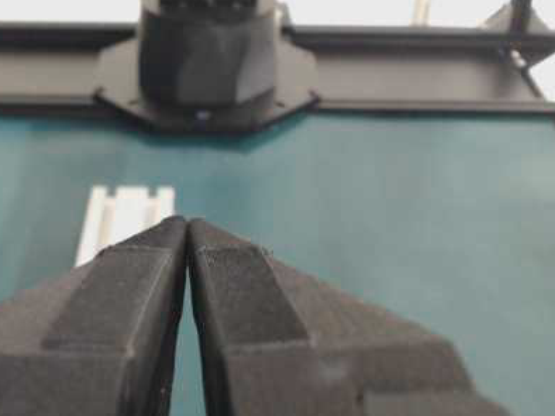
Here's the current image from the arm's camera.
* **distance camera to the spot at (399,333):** 0.102 meters
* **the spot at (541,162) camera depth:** 0.780 meters
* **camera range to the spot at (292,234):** 0.666 meters
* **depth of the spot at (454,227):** 0.686 meters
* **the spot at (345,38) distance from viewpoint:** 0.979 meters
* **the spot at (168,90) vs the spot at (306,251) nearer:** The spot at (306,251)
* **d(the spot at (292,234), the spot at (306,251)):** 0.023 meters
